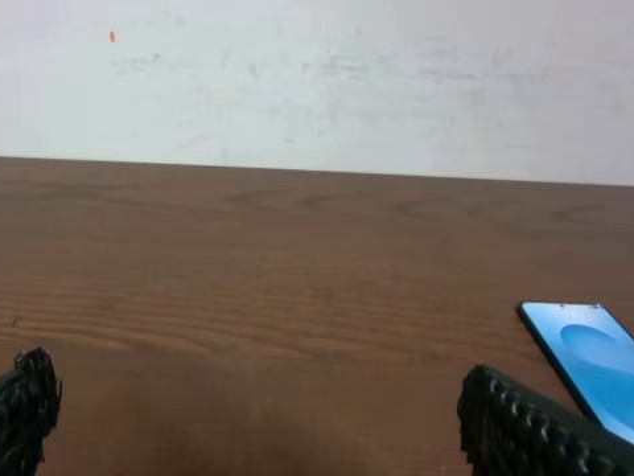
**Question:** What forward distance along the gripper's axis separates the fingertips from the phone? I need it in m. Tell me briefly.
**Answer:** 0.148 m in the pointing direction.

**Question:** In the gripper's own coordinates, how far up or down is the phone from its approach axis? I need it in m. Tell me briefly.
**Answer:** You need 0.152 m down.

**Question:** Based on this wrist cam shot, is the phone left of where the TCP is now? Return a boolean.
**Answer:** False

